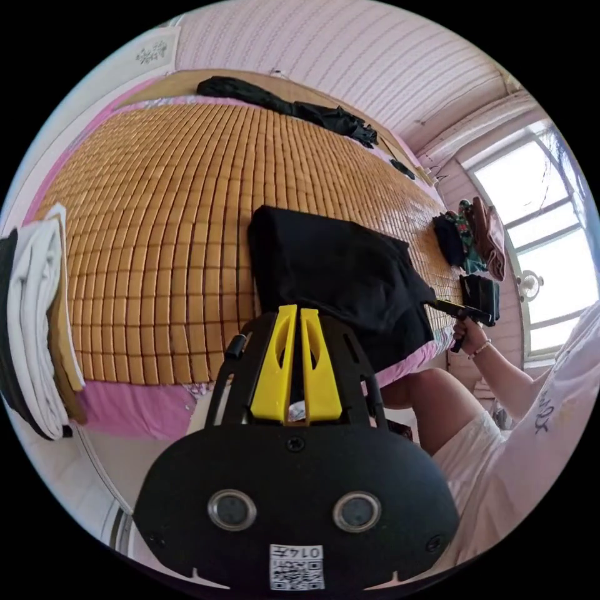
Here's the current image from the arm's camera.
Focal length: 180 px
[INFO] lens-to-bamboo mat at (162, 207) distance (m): 0.24
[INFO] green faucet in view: no
